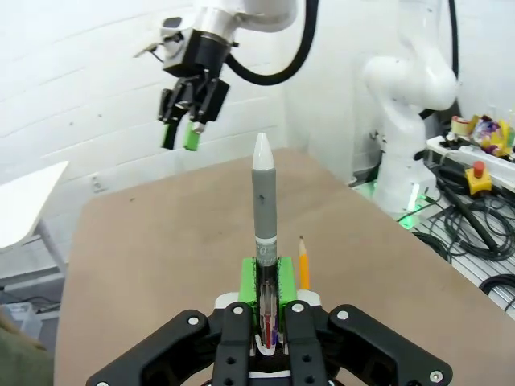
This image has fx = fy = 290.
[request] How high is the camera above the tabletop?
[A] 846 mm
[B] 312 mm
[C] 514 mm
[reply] [B]
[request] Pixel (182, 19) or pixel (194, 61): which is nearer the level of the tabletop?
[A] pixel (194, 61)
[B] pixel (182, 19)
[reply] [A]
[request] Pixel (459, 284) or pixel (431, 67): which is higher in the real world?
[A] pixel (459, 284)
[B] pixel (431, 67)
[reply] [B]
